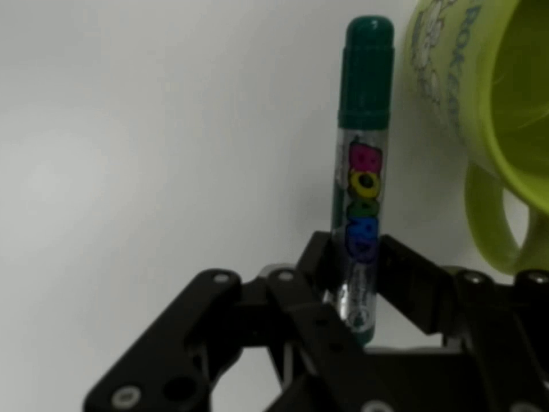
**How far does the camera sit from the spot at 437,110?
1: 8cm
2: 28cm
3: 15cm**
3: 15cm

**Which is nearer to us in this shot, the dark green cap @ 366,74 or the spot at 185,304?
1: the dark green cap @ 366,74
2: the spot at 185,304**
2: the spot at 185,304

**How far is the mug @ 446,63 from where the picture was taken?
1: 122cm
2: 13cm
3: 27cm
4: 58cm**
2: 13cm

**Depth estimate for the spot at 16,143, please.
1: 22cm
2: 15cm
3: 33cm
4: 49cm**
1: 22cm

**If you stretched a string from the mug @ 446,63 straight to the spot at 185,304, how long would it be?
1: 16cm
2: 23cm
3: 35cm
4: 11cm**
4: 11cm

